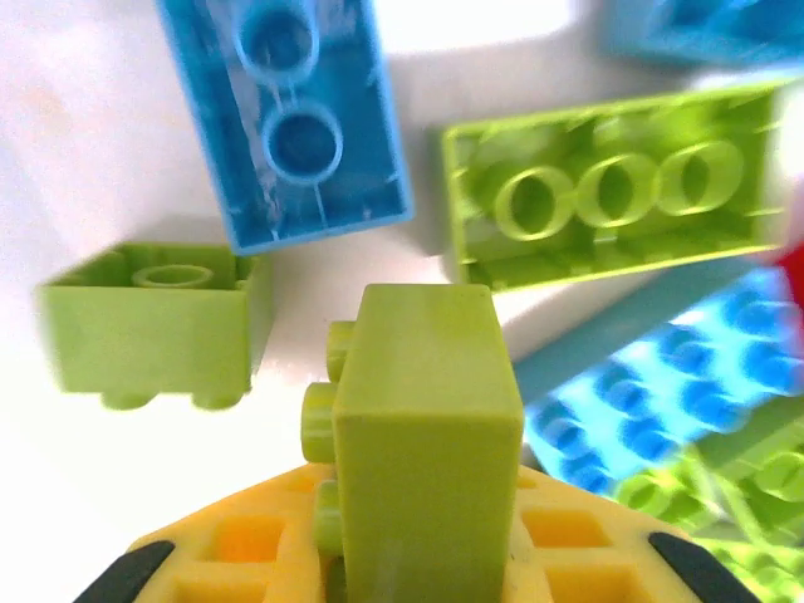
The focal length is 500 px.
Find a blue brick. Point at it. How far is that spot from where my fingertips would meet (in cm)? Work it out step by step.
Where the fingertips would meet: pixel (410, 484), depth ≈ 9.4 cm
Blue brick: pixel (285, 76), depth ≈ 7.7 cm
Ahead = object depth − fingertip depth = 7.7 − 9.4 = -1.7 cm
Right of the fingertips ≈ -2.0 cm
Down from the fingertips ≈ -7.0 cm
Total distance = √(ahead² + right² + down²) = √((-1.7)² + (-2.0)² + (-7.0)²) = 7.5 cm
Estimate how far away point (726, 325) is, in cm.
10.7
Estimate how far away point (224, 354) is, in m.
0.082
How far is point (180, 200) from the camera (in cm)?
10.2
